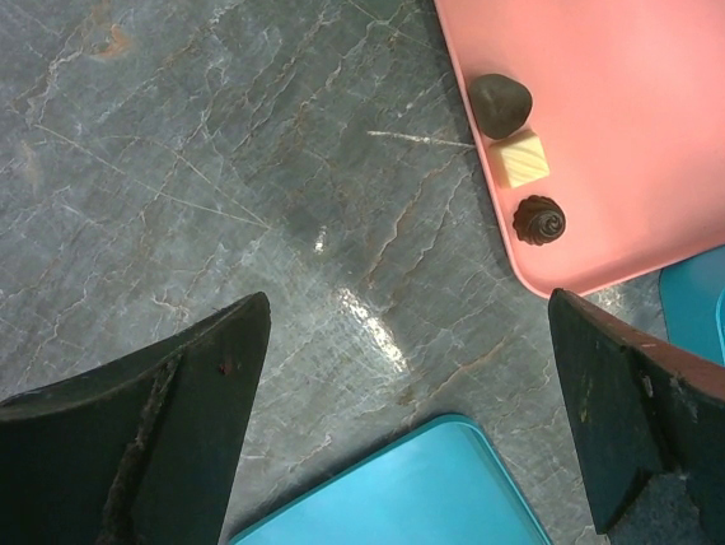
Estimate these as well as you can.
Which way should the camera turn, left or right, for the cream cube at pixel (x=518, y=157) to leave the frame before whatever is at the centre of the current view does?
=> left
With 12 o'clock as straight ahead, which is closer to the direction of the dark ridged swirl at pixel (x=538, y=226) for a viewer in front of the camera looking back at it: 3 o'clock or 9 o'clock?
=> 9 o'clock
